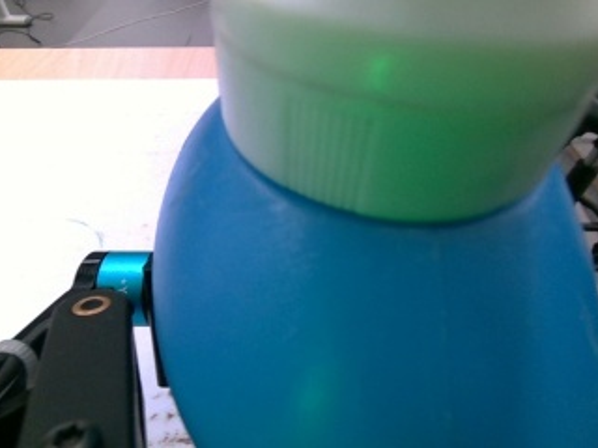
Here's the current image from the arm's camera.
**Question:** How far does the camera sit from the surface at (x=389, y=325)? Roughly is fine.
**Answer:** 61 mm

**Question:** Does the surface at (x=28, y=252) sit beyond the 340 mm mark from the camera? (Y/N)
**Answer:** N

**Question:** how about the surface at (x=105, y=185), is it farther than 200 mm from the camera
(Y/N)
**Answer:** Y

**Question:** Hey, which is nearer the camera, the surface at (x=75, y=208) or the surface at (x=404, y=404)?
**Answer:** The surface at (x=404, y=404)

**Question:** what depth is the surface at (x=42, y=135) at
Roughly is fine.
**Answer:** 330 mm

**Question:** How distant is the surface at (x=122, y=275) from the surface at (x=404, y=404)? Roughly is fine.
**Answer:** 71 mm

**Question:** the depth at the surface at (x=122, y=275)? Roughly is fine.
**Answer:** 96 mm

